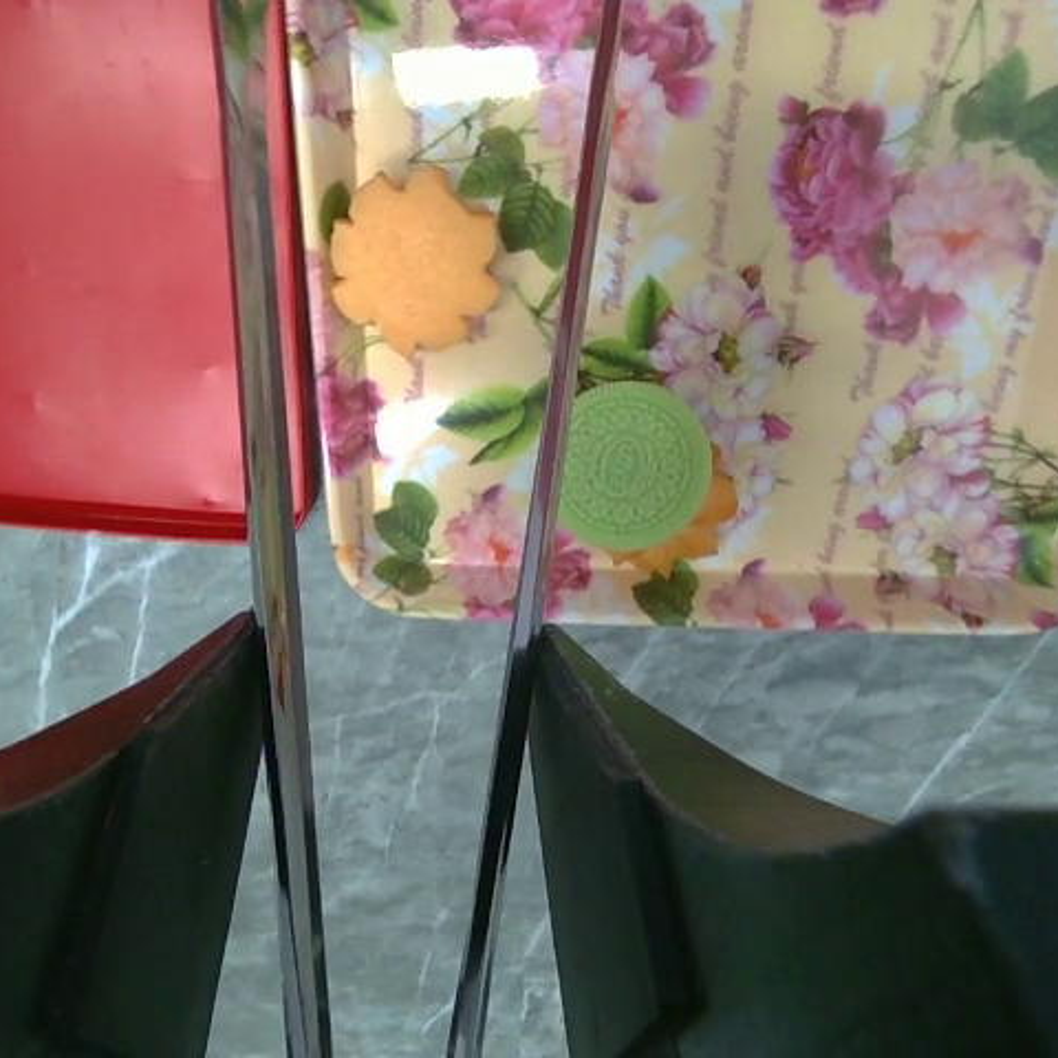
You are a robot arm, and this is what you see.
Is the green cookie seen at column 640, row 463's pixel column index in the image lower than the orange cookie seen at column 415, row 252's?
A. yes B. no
B

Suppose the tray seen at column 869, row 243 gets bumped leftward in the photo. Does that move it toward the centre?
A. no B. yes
B

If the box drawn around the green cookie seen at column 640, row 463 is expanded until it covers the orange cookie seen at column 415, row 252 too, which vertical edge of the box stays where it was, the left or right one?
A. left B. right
B

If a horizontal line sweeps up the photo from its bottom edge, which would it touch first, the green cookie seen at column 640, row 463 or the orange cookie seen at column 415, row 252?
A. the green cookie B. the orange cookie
A

